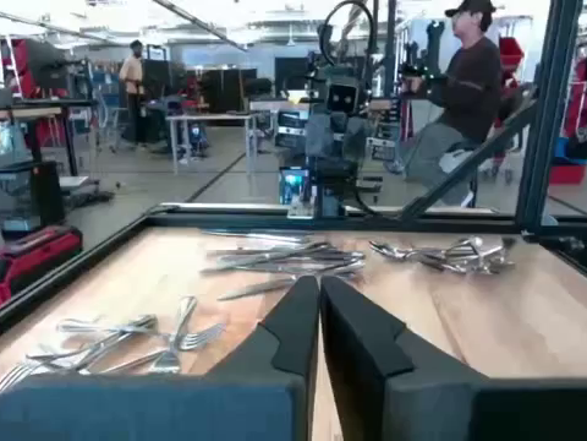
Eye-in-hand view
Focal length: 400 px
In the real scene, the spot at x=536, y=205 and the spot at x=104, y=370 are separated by 0.710 meters, point to point.
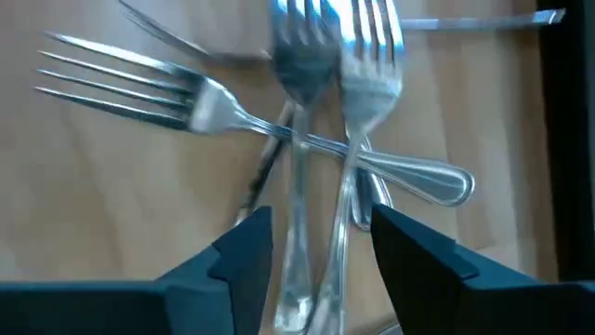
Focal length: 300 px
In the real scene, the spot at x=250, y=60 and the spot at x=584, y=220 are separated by 0.195 meters, point to point.
